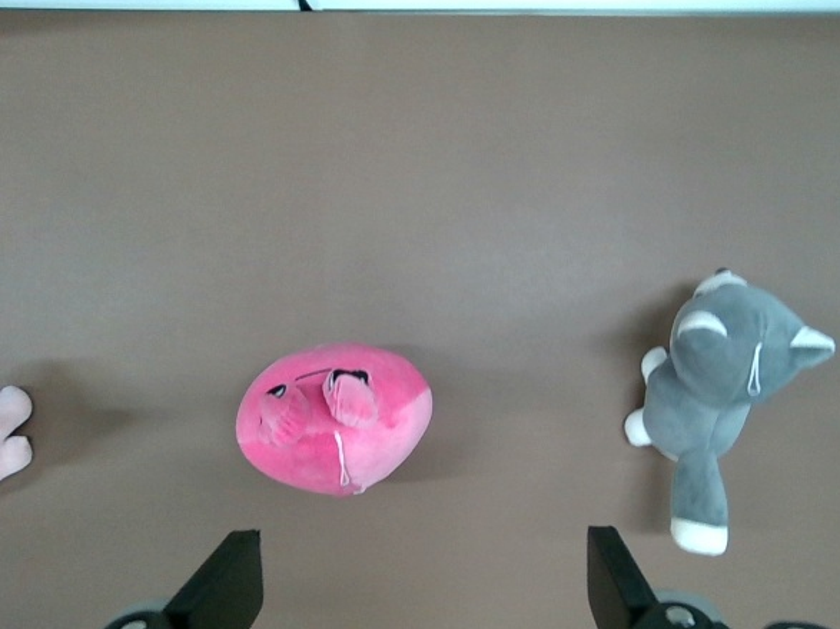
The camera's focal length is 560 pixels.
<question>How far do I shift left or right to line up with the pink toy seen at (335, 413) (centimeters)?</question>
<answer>8.8 to the left</answer>
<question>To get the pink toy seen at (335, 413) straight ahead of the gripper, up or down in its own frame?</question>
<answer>down</answer>
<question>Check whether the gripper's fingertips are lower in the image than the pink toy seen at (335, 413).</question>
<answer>Yes.</answer>
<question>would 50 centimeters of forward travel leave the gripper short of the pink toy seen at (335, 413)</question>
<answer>No.</answer>
